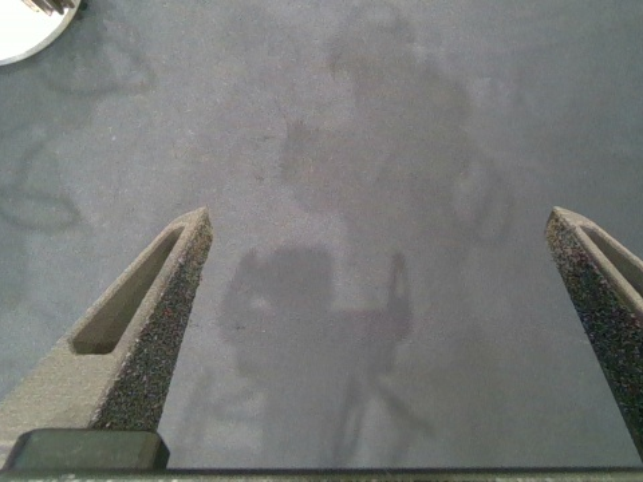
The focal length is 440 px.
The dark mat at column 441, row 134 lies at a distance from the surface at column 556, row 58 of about 107mm.
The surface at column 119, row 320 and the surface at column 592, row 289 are 104mm apart.
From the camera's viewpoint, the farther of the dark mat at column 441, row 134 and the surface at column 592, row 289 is the dark mat at column 441, row 134.
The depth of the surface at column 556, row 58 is 315mm.
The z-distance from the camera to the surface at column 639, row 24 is 320mm.
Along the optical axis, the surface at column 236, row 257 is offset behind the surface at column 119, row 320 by 209mm.
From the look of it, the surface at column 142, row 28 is 298mm from the camera.
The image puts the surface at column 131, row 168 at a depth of 295mm.
